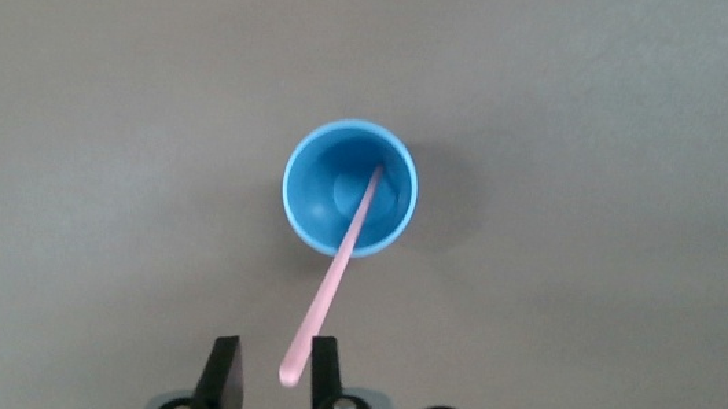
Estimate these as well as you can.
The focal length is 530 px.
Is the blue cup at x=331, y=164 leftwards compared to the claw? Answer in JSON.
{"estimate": false}
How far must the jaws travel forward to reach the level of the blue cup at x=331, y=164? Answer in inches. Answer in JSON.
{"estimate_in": 8.3}
